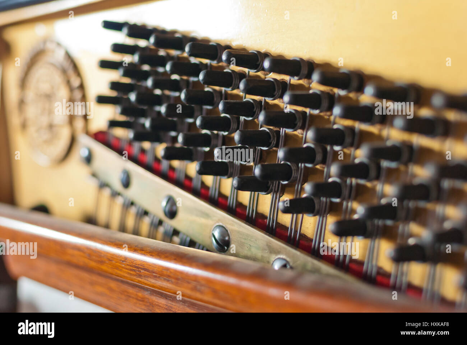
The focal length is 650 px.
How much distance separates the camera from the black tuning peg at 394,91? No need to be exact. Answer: From the lens, the black tuning peg at 394,91 is about 27 centimetres away.
